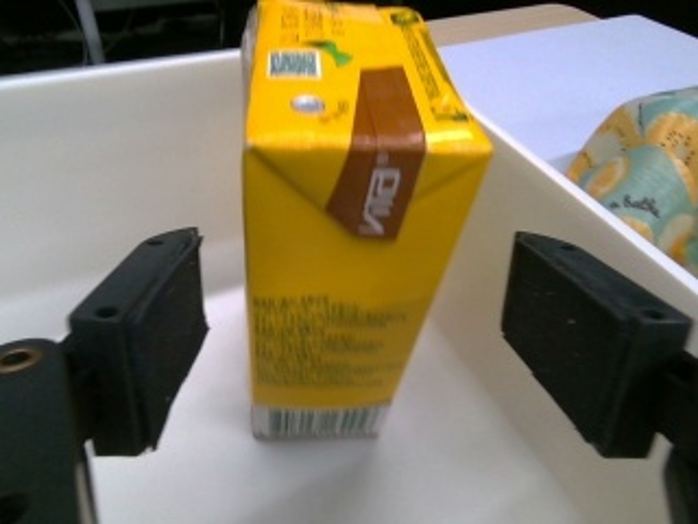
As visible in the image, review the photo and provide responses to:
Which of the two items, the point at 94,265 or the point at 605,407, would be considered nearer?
the point at 605,407

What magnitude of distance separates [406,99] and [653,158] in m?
0.137

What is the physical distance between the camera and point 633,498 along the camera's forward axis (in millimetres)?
124

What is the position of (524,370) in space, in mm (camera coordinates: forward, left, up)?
(148, -54, -33)

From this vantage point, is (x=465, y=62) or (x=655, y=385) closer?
(x=655, y=385)

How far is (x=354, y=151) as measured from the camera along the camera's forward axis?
0.085 m

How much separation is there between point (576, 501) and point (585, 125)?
25.0cm

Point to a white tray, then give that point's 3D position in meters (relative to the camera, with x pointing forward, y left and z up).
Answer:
(25, 184), at (0.146, 0.105, 0.025)

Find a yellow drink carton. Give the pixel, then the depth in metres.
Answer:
(352, 219), 0.095 metres

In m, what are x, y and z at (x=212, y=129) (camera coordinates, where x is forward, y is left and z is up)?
(0.167, 0.049, 0.048)

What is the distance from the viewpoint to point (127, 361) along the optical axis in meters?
0.068

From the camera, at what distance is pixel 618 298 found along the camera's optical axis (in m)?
0.078

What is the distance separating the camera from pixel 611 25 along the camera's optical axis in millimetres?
456

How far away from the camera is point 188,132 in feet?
0.536

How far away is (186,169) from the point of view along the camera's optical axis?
0.171 meters

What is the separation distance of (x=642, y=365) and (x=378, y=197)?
5.1 cm

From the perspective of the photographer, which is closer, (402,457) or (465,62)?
(402,457)

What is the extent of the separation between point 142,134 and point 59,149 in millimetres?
26

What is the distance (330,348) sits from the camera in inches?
4.76
